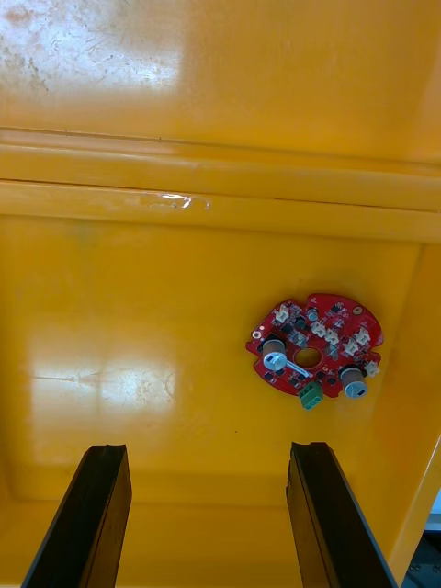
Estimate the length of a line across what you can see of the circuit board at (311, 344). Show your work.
Physical span ≈ 8.6 cm
Edge pixels: (250, 341), (373, 348)
Span in pixels = √((373 - 250)² + (348 - 341)²) = 123 px
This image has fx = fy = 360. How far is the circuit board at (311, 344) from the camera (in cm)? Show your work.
Distance = focal length × physical span / span in pixels = 360 × 8.6 / 123 = 25.2 cm
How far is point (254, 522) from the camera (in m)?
0.32
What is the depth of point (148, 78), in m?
0.20
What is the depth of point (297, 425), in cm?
29.3
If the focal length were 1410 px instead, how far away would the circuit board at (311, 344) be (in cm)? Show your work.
Distance = focal length × physical span / span in pixels = 1410 × 8.6 / 123 = 98.6 cm
